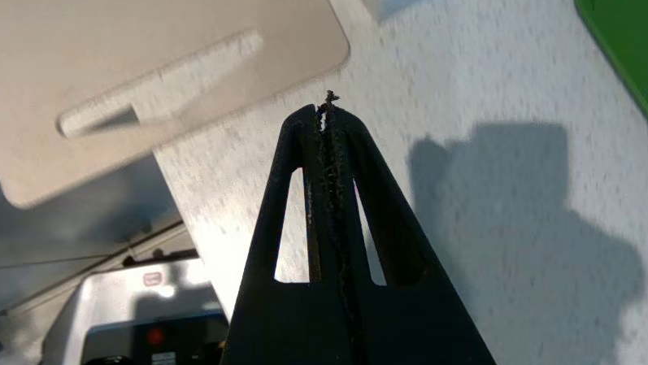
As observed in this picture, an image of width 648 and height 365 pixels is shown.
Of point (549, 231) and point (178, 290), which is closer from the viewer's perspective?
point (549, 231)

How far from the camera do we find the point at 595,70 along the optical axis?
13.40 inches

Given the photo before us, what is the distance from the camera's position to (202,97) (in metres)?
0.341

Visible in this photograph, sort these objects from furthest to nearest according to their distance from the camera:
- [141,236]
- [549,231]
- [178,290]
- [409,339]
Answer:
[141,236] > [178,290] > [549,231] > [409,339]

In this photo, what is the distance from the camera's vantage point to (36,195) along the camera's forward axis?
336mm

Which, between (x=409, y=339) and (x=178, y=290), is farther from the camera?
(x=178, y=290)

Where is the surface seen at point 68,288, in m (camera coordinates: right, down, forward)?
(-0.623, 0.260, 1.241)

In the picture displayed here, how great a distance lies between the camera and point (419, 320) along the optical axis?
0.079 metres

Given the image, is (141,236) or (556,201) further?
(141,236)

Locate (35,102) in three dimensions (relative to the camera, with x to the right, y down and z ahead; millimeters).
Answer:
(-200, -55, 341)

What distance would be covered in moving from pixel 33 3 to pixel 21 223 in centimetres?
29.1

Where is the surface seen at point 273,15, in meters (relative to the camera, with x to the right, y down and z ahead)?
(-0.034, -0.112, 0.342)

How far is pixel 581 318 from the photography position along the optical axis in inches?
12.88

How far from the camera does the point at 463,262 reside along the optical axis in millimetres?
331

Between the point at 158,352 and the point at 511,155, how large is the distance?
0.800 metres

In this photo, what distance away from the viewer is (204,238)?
33.7 centimetres

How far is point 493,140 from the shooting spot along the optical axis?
338 millimetres

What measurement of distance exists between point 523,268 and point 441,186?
0.067m

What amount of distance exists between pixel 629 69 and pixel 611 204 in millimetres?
85

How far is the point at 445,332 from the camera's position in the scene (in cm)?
7.8

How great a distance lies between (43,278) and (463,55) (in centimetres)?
95.6

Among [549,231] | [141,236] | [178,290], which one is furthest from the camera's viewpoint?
[141,236]

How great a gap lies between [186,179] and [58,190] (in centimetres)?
8.8
